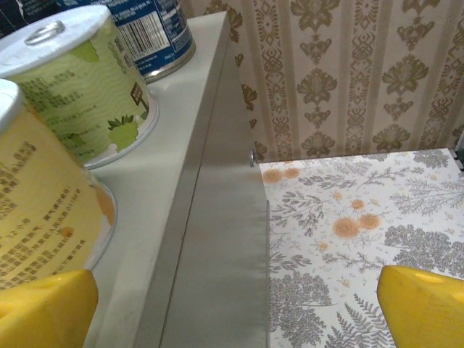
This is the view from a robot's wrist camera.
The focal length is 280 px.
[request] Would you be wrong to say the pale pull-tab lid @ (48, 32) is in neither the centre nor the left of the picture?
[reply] Yes.
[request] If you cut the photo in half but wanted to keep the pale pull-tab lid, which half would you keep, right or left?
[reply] Left.
